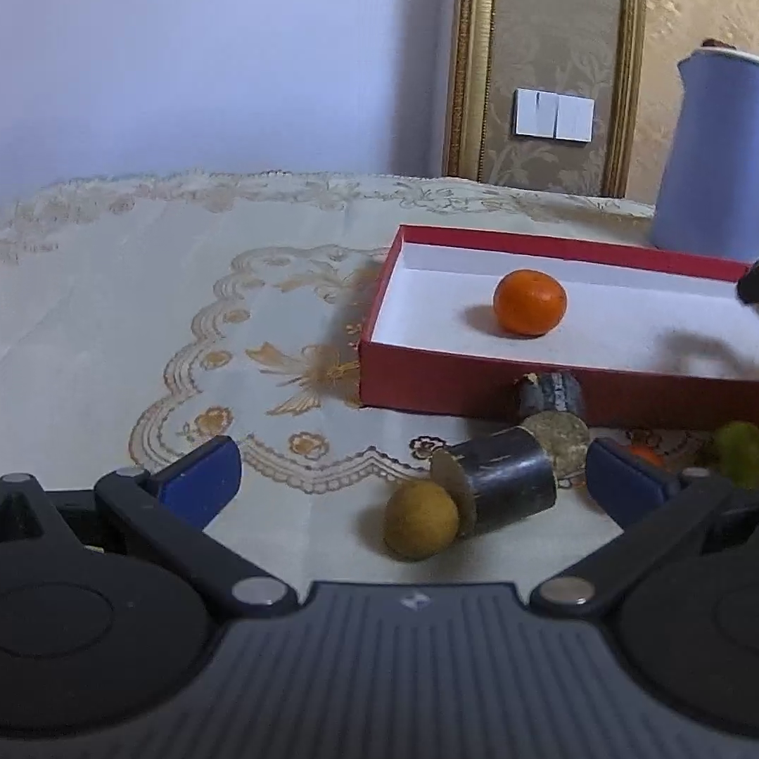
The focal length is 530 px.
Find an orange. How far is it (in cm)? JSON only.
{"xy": [532, 302], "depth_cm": 30.1}
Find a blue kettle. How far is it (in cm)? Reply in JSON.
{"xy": [727, 178], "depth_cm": 44.4}
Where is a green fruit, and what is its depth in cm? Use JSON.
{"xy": [743, 451], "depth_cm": 18.4}
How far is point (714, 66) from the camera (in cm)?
42.5
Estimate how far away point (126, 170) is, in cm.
87.4
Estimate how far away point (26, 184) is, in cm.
81.9
